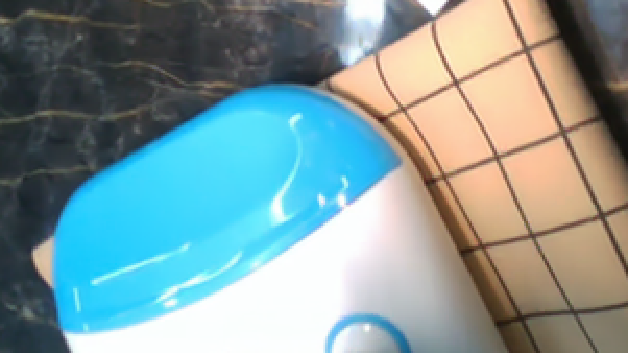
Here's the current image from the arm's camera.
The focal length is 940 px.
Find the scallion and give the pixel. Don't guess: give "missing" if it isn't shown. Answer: missing
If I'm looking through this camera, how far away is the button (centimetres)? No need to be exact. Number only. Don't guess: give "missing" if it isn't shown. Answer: 27
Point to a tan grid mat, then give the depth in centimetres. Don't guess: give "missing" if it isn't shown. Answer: x=564, y=232, 25 centimetres
